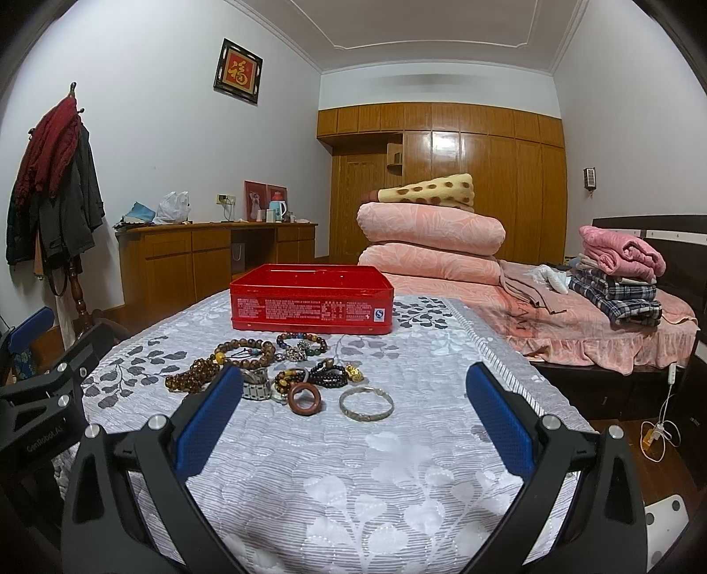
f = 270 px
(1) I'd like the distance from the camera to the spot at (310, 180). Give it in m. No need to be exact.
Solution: about 3.66 m
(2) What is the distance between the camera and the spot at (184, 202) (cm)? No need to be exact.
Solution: about 157 cm
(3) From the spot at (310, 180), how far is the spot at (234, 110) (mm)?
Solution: about 1691 mm
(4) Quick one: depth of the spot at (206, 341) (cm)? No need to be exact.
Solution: about 33 cm
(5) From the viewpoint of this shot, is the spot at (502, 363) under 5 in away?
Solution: nope
